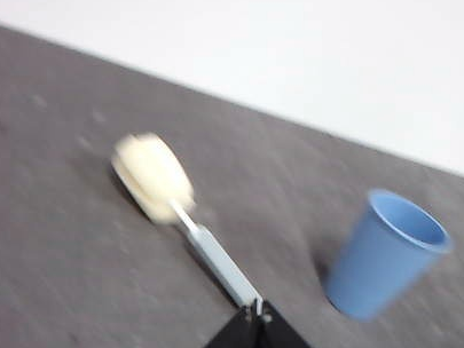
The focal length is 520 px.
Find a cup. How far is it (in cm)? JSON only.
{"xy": [398, 240], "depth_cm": 44.6}
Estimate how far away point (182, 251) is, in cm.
46.4
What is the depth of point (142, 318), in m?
0.378
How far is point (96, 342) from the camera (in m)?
0.343
